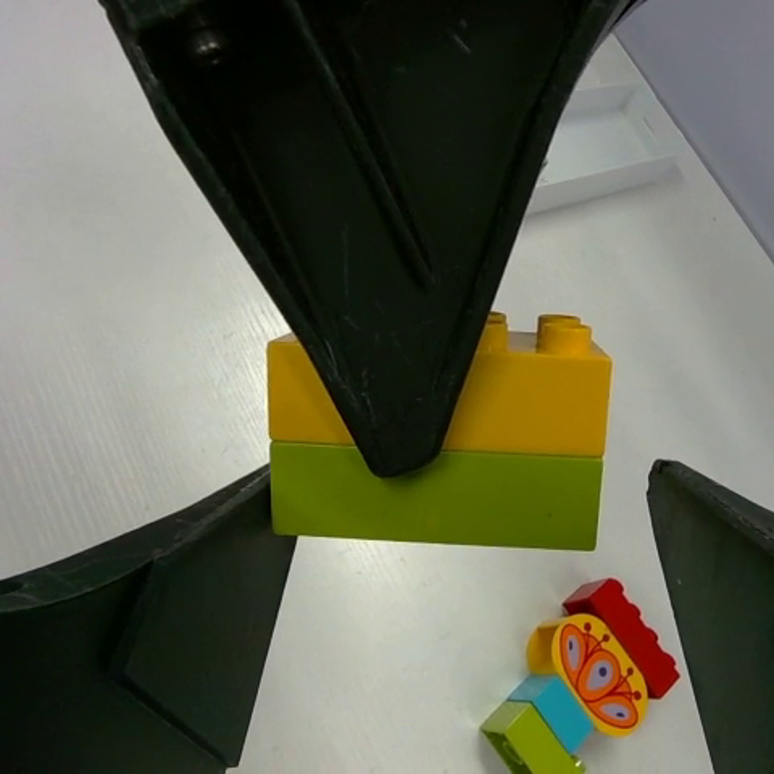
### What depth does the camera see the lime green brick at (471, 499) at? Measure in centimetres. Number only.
12.0

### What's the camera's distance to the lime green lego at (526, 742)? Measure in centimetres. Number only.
29.5

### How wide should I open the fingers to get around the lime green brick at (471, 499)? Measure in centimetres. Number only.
1.6

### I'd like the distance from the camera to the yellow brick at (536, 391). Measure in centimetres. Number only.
11.6

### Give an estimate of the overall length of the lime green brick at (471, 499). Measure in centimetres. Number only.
6.3

